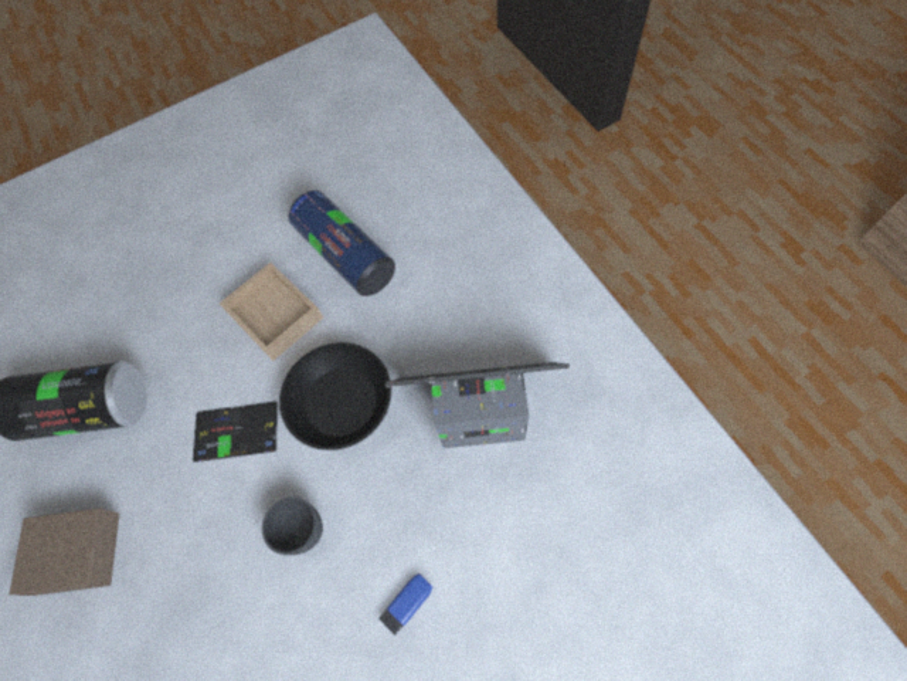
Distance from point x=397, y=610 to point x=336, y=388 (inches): 8.6
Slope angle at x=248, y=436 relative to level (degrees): 0
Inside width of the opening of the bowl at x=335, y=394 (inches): 4.1
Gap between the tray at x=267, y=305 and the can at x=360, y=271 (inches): 1.6
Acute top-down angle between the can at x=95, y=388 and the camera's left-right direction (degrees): 6
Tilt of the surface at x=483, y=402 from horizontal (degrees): 0
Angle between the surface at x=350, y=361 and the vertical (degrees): 39
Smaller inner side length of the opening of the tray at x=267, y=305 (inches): 2.4
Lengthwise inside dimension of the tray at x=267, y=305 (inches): 2.9
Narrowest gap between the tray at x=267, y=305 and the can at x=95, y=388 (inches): 4.1
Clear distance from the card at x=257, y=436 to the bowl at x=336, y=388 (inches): 1.0
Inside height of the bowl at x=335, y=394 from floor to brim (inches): 0.9
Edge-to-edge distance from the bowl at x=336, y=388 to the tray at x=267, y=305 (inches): 1.4
